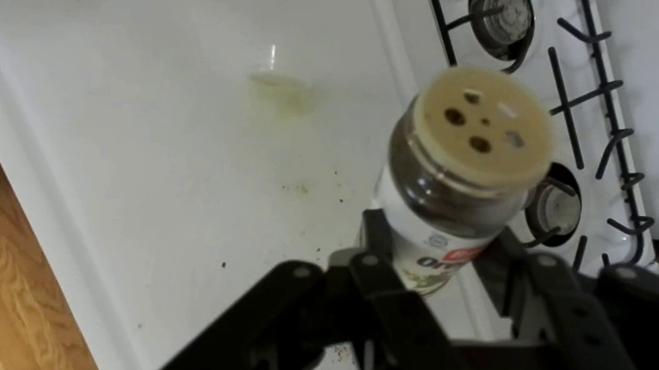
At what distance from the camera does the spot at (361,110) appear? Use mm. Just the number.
356
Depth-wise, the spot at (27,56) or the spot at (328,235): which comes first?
spot at (27,56)
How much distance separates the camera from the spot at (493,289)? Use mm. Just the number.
150
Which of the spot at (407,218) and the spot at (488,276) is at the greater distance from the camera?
spot at (488,276)
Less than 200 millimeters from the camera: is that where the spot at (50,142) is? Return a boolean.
false
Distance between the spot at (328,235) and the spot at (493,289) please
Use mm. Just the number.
197
